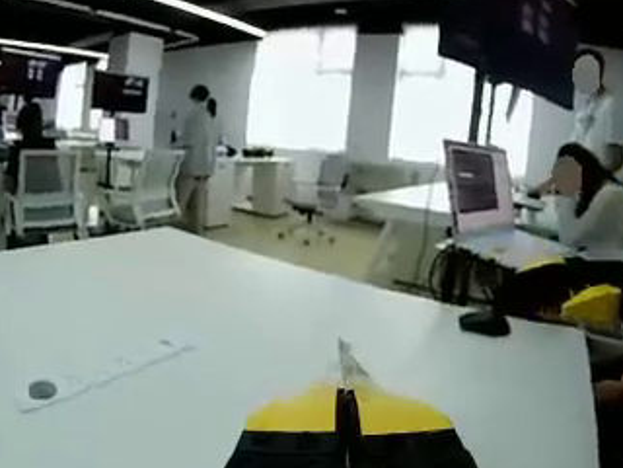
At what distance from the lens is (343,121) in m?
5.225

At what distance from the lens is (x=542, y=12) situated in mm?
836

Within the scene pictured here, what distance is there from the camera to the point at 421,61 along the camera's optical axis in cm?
469.2

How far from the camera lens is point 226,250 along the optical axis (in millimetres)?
1081

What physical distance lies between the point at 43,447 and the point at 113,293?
428mm

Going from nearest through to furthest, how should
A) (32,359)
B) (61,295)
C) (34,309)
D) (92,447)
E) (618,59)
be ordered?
(92,447) → (32,359) → (34,309) → (61,295) → (618,59)

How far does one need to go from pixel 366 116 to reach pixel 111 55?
4259mm

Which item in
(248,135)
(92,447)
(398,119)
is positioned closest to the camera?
(92,447)

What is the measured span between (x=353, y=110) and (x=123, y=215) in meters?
3.327

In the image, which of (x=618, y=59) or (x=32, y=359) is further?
(x=618, y=59)

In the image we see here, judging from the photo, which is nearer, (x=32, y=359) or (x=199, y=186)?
(x=32, y=359)

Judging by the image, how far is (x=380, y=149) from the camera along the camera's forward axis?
505.2cm

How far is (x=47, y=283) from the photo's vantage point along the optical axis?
2.290ft

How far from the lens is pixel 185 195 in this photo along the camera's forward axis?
3.712 metres

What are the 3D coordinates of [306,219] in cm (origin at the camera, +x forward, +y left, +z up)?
(469.0, 5.6, 16.5)

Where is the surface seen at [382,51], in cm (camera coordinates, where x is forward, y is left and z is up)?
(489.5, -89.6, 234.2)

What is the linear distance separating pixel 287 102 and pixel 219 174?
6.016ft

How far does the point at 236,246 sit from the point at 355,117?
2.433 m

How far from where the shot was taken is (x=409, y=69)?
477.3 cm

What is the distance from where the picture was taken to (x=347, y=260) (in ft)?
12.149

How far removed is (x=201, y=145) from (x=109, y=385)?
335.7 centimetres

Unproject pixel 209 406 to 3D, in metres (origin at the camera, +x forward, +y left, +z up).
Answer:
(0.453, 0.124, -0.207)

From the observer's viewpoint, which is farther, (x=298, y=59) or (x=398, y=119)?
(x=298, y=59)
